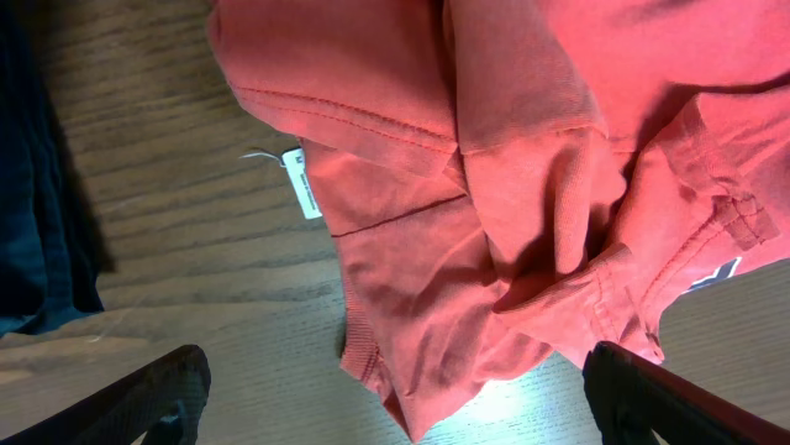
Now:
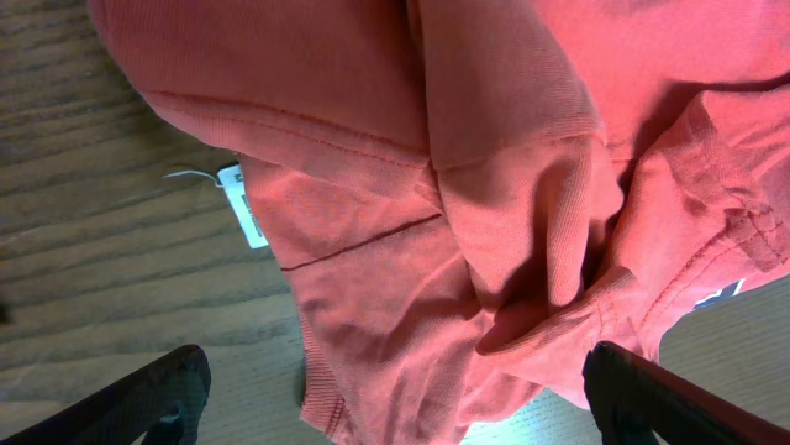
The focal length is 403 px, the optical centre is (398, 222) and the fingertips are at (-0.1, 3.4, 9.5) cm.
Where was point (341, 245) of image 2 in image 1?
[381, 218]
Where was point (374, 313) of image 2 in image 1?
[407, 276]
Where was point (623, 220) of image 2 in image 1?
[625, 204]
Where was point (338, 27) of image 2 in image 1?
[388, 39]
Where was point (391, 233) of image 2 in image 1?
[423, 209]
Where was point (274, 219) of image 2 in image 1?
[328, 193]
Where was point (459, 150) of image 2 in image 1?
[482, 138]
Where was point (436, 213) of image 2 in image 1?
[461, 193]
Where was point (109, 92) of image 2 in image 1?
[202, 88]
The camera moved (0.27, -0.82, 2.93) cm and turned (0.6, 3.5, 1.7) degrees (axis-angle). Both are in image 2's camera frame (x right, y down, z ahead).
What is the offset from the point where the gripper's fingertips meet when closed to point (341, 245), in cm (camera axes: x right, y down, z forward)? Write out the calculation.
Same point in image 1: (381, 218)
Lens distortion: small
Corrected for the turn = (381, 218) rotated by (-0.6, -3.5, -1.7) degrees = (356, 223)
Shift in y = 223 - 245 = -22 px
Pixels from centre = 223 - 222 = 1 px
Depth = (focal length · move down - pixels from centre · move ahead) / shift = (403 · (-0.82) - 1 · 2.93) / (-22) = (-330.46 - 2.93) / (-22) = -333.39 / (-22) = 15.2 cm
Right of the camera = (x - centre x) · depth / focal length = (341 - 398) · 15.2 / 403 = -2.1 cm
Down from the camera = (y - centre y) · depth / focal length = (245 - 222) · 15.2 / 403 = 0.9 cm
From the fingertips = (right, down, depth) - fingertips = (-2.1, 0.9, 15.2) - (-0.1, 3.4, 9.5) = (-2.0, -2.5, 5.7) cm
Between the fingers? no
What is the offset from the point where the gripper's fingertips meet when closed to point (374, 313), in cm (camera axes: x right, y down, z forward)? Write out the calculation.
Same point in image 1: (407, 276)
Lens distortion: small
Corrected for the turn = (407, 276) rotated by (-0.6, -3.5, -1.7) degrees = (384, 280)
Shift in y = 280 - 313 = -33 px
Pixels from centre = 280 - 222 = 58 px
Depth = (focal length · move down - pixels from centre · move ahead) / shift = (403 · (-0.82) - 58 · 2.93) / (-33) = (-330.46 - 169.94) / (-33) = -500.4 / (-33) = 15.2 cm
Right of the camera = (x - centre x) · depth / focal length = (374 - 398) · 15.2 / 403 = -0.9 cm
Down from the camera = (y - centre y) · depth / focal length = (313 - 222) · 15.2 / 403 = 3.4 cm
From the fingertips = (right, down, depth) - fingertips = (-0.9, 3.4, 15.2) - (-0.1, 3.4, 9.5) = (-0.8, 0.0, 5.7) cm
Between the fingers? no
